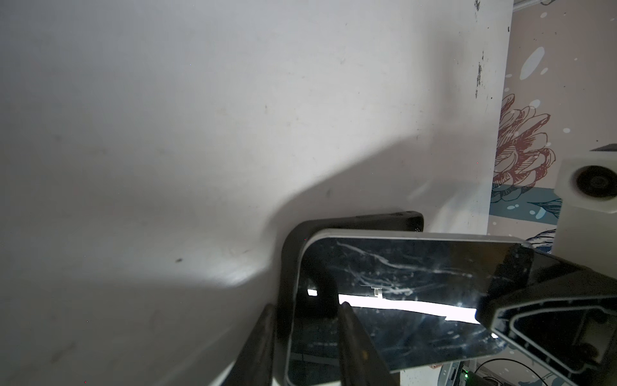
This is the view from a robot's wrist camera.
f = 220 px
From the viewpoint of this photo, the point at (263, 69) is 7.6 centimetres away.
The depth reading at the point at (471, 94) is 30.7 centimetres.
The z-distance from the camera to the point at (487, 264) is 12.6 centimetres.
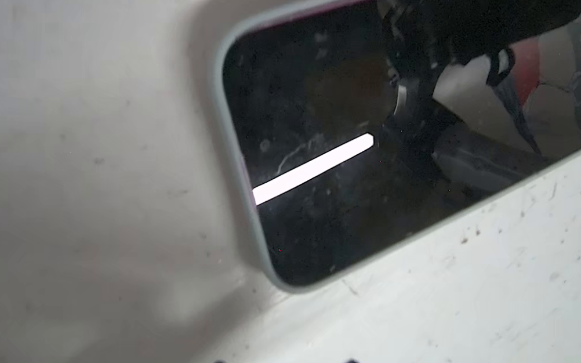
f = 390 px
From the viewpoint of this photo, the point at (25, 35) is 8.7 centimetres away.
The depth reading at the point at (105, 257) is 10.3 centimetres.
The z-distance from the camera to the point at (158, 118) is 10.1 centimetres.
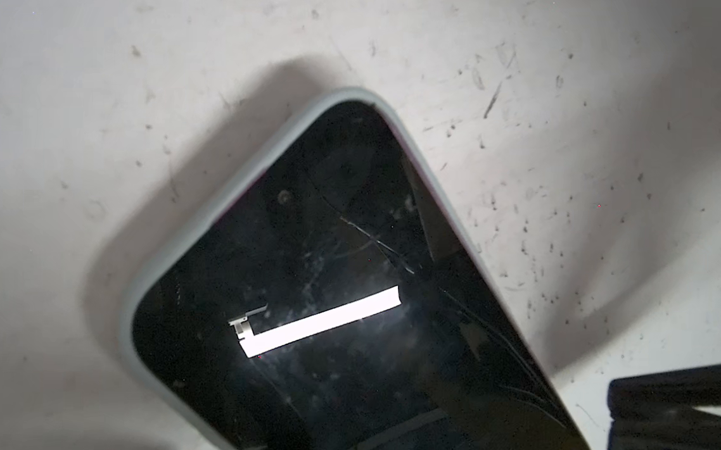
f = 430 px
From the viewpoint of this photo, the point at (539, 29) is 14.6 centimetres away.
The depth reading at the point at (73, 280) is 7.2 centimetres.
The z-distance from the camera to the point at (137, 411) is 8.2 centimetres.
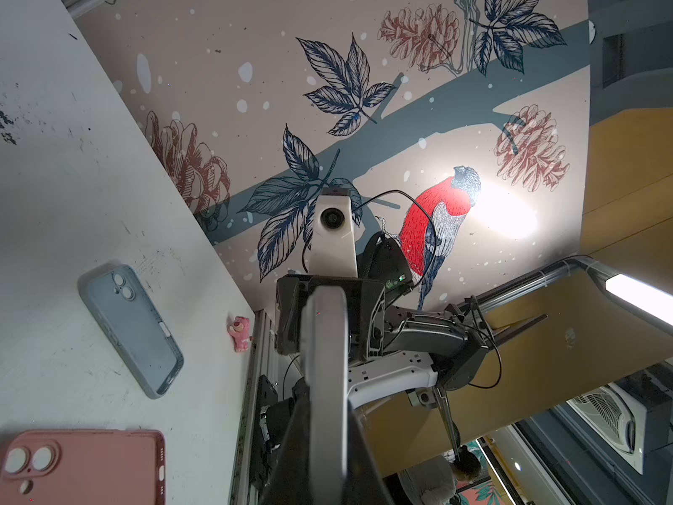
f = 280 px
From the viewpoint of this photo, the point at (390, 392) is 51.9 centimetres away.
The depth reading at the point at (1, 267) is 22.2 centimetres.
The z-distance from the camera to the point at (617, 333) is 115.2 centimetres.
